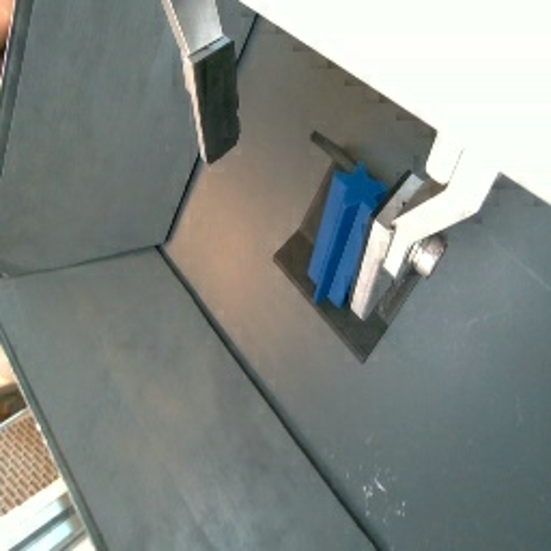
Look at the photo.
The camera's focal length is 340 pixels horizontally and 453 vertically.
<question>Tell me how far into the scene pixel (515, 382) sits, measured from the camera. (in cm)</question>
<answer>Approx. 28 cm</answer>
<question>Camera distance of pixel (29, 162)? (in cm)</question>
<answer>Approx. 41 cm</answer>
<question>Estimate depth: pixel (123, 444). (in cm)</question>
<answer>Approx. 38 cm</answer>
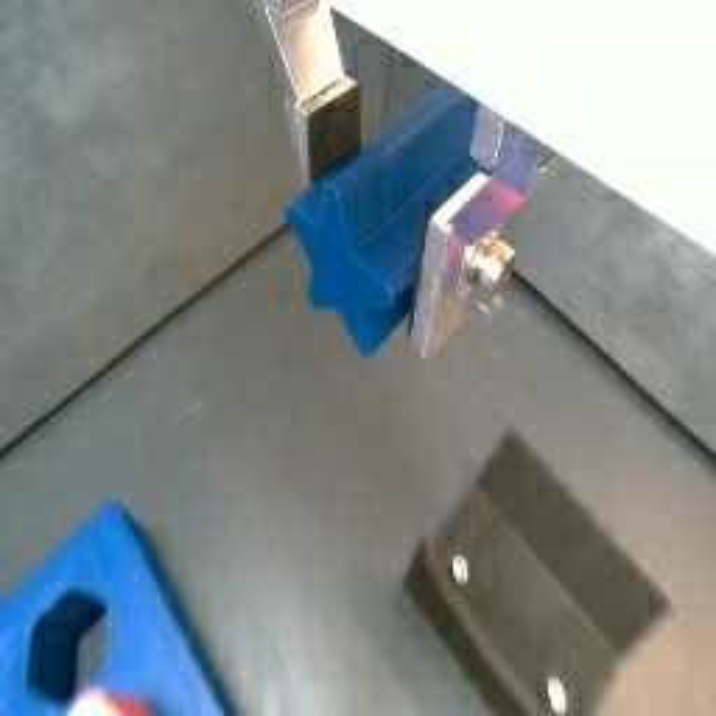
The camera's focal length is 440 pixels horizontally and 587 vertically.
<question>Tell me how far into the scene pixel (359, 454) sits, measured from the camera. (in cm)</question>
<answer>Approx. 33 cm</answer>
<question>Camera distance of pixel (169, 158)? (in cm)</question>
<answer>Approx. 36 cm</answer>
<question>Estimate depth: pixel (213, 320). (in cm)</question>
<answer>Approx. 38 cm</answer>
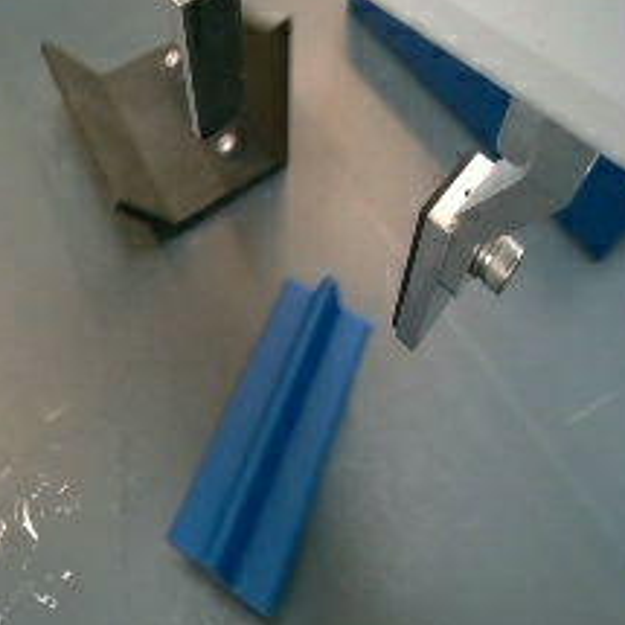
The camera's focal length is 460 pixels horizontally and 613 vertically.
<question>Tell me how far into the scene pixel (303, 367) sits, measured from the camera. (in cm)</question>
<answer>Approx. 19 cm</answer>
<question>Camera distance of pixel (170, 367)? (in cm)</question>
<answer>Approx. 22 cm</answer>
<question>Estimate depth: pixel (62, 542). (in cm)</question>
<answer>Approx. 19 cm</answer>
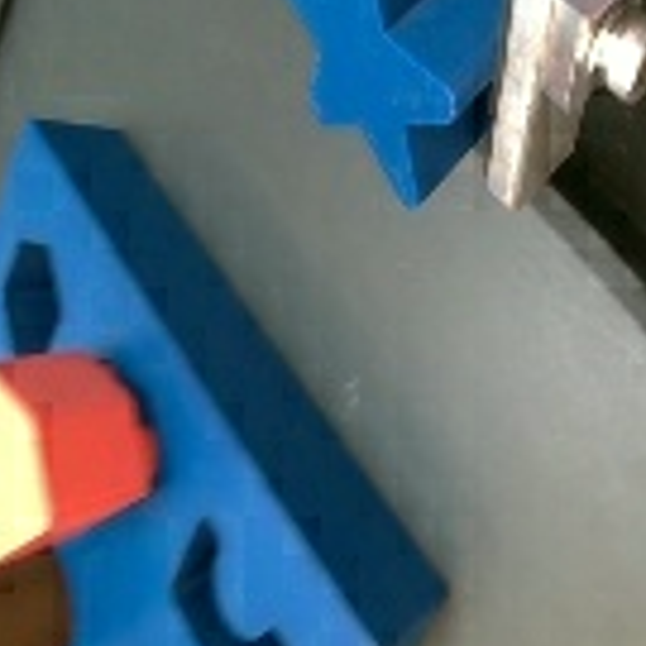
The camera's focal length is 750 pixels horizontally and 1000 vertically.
<question>Tell me how far into the scene pixel (7, 375) sits, measured from the camera. (in cm)</question>
<answer>Approx. 27 cm</answer>
<question>Camera distance of pixel (117, 294)? (in cm)</question>
<answer>Approx. 30 cm</answer>
<question>Estimate depth: pixel (131, 232). (in cm)</question>
<answer>Approx. 32 cm</answer>
